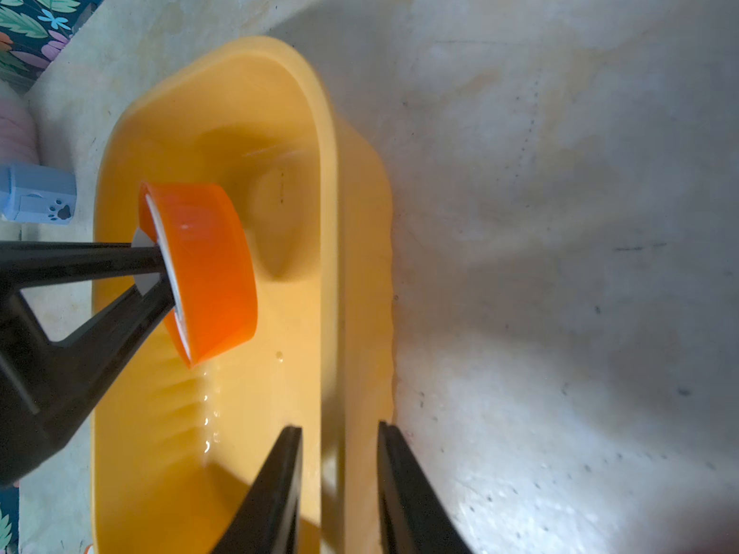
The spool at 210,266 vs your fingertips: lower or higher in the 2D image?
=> Higher
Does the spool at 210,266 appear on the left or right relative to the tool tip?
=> Left
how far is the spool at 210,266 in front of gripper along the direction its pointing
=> 0.049 m
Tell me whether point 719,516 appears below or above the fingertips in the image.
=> Below
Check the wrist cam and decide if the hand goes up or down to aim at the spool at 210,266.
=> Up
